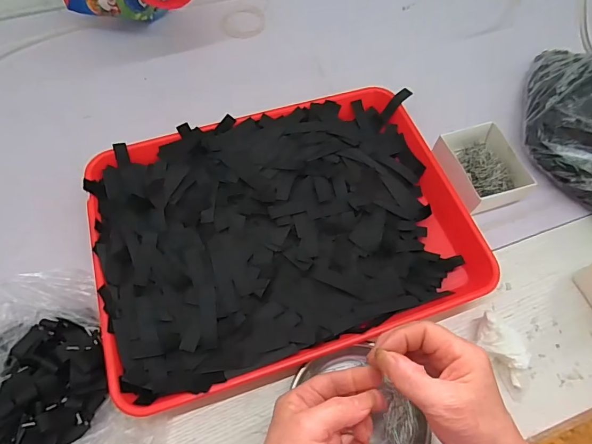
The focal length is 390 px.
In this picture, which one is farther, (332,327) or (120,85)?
(120,85)

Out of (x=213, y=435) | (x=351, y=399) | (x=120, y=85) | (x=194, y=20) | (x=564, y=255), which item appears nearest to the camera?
(x=351, y=399)

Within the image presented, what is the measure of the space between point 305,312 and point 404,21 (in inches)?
20.93

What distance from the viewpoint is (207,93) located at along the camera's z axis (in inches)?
23.44

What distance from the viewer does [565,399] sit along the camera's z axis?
38.4 cm

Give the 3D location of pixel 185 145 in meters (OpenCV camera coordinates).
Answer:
(-0.135, -0.093, 0.474)

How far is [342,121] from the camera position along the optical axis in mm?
514

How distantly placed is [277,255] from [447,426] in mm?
221

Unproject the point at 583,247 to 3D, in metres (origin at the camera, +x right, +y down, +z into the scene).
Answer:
(0.344, 0.031, 0.466)

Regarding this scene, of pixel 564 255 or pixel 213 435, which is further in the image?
pixel 564 255

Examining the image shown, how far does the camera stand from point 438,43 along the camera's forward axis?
0.65 m

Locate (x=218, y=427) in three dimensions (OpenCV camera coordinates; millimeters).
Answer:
(-74, 194, 368)

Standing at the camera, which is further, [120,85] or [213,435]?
[120,85]

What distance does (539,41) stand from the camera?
24.12 inches

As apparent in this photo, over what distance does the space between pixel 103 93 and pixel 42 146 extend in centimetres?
10.9

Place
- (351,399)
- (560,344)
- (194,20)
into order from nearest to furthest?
(351,399)
(560,344)
(194,20)

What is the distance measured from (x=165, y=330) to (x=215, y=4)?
538 millimetres

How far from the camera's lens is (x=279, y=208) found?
43.1cm

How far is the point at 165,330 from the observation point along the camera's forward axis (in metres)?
0.38

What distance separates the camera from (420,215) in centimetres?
45.9

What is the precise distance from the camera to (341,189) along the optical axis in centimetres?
45.1

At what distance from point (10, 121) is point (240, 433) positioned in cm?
48.2

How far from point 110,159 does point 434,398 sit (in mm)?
421
